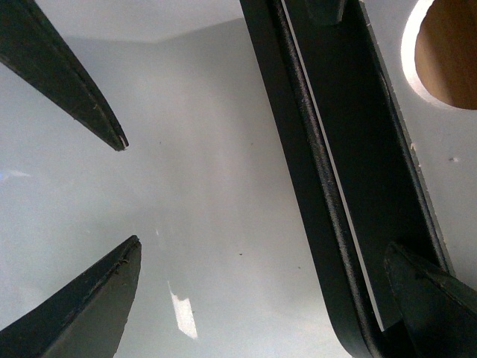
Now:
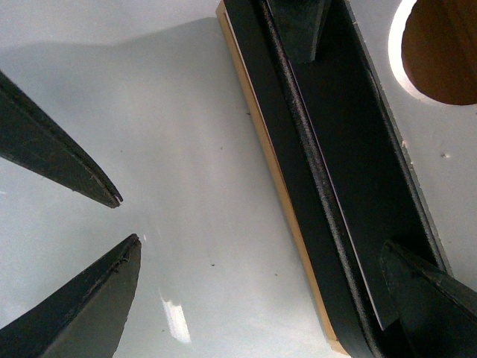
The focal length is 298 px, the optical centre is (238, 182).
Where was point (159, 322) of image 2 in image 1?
[170, 315]
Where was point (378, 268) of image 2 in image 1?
on the gripper
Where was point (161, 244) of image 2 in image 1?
[172, 237]
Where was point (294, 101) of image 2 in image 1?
moved
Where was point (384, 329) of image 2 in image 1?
on the gripper
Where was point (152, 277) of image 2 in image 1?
[163, 271]
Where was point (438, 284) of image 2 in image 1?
on the gripper
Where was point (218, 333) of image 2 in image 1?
[229, 328]
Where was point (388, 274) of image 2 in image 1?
on the gripper
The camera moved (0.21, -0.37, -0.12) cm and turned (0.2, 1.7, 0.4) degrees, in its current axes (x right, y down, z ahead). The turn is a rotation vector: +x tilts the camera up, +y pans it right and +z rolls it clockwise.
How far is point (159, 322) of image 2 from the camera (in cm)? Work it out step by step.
In image 1: (170, 315)
Lens distortion: small
With the camera's turn undone = (170, 315) rotated by (-0.2, -1.7, -0.4) degrees = (161, 318)
Disparity in y = 318 - 322 = -4 px, too small to triangulate
Depth by eye ~ 20.4 cm
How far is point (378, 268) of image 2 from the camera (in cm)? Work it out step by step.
In image 1: it moves with the camera, so can't triangulate
Depth by eye ~ 10.0 cm
